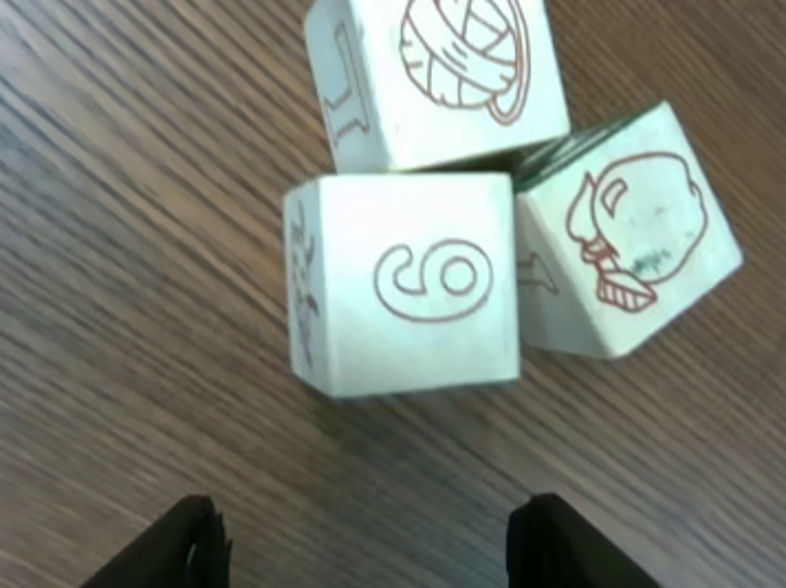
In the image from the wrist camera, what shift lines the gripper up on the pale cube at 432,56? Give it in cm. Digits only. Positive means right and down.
0.8, -5.7

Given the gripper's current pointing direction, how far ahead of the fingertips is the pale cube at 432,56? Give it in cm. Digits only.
3.2

